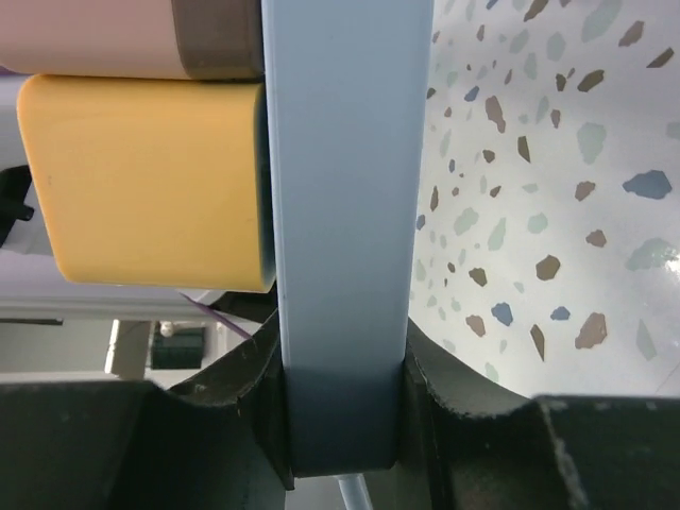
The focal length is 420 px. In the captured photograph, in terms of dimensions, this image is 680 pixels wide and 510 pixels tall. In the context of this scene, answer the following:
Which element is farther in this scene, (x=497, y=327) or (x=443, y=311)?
(x=443, y=311)

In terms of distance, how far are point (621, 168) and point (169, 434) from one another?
0.653 feet

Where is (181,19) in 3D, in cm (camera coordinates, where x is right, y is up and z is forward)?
(-3.1, 4.4, 7.6)

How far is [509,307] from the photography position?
237 mm

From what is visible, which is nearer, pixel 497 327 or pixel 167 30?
pixel 167 30

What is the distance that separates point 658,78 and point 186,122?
0.18 m

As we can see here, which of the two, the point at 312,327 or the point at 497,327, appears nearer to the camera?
the point at 312,327

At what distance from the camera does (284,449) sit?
0.10 meters

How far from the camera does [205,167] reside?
3.30 inches

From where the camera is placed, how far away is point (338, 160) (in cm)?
7.6

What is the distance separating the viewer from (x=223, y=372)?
0.279 ft

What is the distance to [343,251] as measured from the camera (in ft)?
0.27

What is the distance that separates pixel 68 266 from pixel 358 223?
66 millimetres

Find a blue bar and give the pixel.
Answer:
[345,159]

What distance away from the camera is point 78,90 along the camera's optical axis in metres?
0.08

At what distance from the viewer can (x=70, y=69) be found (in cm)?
8.0

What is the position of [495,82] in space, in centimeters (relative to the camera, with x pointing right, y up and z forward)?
(9.2, 11.2, 26.1)

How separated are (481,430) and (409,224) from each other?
4.2cm
